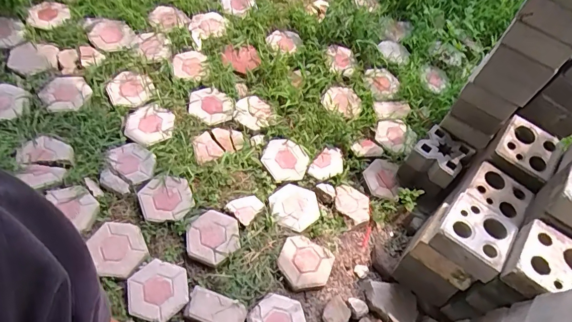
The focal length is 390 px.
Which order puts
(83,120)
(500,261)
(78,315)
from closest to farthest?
1. (78,315)
2. (500,261)
3. (83,120)

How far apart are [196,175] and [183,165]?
7.2 centimetres

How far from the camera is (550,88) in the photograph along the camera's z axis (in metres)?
1.49

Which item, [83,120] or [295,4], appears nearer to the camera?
[83,120]

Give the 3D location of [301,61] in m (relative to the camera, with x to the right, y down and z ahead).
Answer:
(0.079, -0.498, 1.958)

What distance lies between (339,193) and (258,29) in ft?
3.23

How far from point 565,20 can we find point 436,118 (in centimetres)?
72.2

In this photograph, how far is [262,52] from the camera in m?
1.96

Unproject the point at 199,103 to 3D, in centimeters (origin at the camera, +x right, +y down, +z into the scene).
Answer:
(-38.3, -25.2, 172.6)

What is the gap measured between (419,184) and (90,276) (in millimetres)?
1547

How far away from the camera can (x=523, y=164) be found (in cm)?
132.7

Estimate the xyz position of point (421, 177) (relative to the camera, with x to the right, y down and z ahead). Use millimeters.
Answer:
(561, 70, 1621)

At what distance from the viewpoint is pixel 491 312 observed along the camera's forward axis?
1.20 m

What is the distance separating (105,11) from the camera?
1.69m

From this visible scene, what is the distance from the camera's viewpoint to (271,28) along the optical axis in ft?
7.10

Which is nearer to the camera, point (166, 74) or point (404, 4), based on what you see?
point (166, 74)

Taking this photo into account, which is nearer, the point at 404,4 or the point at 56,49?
the point at 56,49

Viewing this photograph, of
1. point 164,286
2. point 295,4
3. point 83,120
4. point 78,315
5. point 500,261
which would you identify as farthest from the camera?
point 295,4

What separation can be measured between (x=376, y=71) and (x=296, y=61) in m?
0.41

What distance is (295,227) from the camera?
1523 millimetres

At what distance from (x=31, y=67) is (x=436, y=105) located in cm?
175.9

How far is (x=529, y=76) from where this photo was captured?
1311 mm

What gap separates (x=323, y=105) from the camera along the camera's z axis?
6.095 feet
